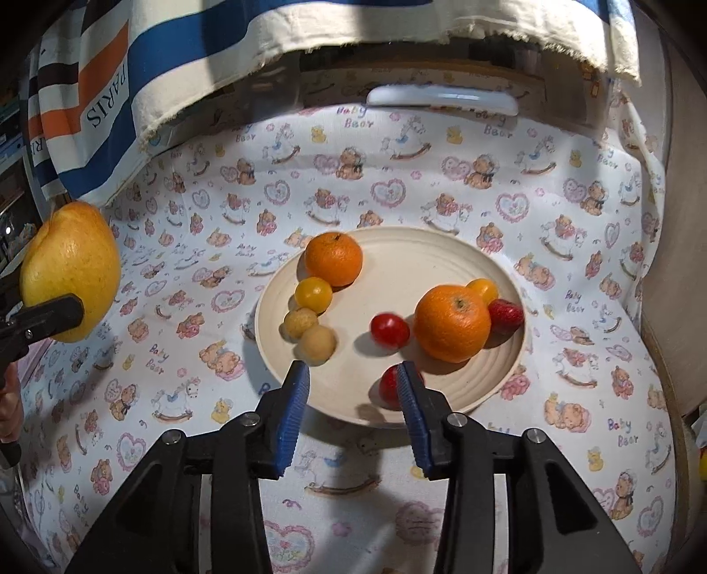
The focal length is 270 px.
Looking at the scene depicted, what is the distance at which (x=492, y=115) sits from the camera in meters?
0.181

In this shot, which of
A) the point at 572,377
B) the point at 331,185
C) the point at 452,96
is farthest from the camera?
the point at 331,185

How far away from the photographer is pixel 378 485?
0.119m

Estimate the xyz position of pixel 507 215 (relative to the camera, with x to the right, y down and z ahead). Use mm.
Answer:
(159, -85, 240)

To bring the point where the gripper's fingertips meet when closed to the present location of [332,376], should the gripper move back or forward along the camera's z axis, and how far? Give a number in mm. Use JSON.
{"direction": "forward", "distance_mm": 39}

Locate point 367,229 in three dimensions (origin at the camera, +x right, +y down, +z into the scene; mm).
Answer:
(14, -67, 259)

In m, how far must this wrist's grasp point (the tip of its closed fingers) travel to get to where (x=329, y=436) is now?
0.049

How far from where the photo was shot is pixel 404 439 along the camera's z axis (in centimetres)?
13.8

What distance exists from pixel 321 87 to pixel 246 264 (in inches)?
10.53

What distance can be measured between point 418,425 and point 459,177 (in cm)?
23.7

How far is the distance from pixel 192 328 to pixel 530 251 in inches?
13.56

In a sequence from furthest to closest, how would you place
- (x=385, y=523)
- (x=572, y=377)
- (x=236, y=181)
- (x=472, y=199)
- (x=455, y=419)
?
1. (x=236, y=181)
2. (x=472, y=199)
3. (x=572, y=377)
4. (x=385, y=523)
5. (x=455, y=419)

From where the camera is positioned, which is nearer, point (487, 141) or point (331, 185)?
point (487, 141)

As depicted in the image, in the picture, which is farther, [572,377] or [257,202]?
[257,202]

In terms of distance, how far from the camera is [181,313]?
0.235m

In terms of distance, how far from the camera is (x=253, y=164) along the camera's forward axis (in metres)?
0.274

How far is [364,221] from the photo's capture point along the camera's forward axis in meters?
0.294

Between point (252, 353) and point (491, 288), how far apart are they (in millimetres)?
184

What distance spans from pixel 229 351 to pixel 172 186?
0.307 metres

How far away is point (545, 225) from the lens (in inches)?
8.65

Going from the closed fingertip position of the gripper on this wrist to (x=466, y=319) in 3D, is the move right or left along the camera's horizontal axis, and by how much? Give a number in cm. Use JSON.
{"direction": "right", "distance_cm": 6.2}

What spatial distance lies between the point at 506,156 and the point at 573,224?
100mm

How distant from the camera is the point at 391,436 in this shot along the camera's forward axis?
0.140 m

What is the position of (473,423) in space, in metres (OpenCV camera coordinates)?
(0.039, 0.041, 0.075)

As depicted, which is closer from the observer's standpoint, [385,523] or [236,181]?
[385,523]

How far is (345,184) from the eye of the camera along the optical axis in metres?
0.272

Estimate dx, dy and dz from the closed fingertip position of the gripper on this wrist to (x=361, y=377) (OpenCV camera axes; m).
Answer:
(0.004, 0.014, 0.038)
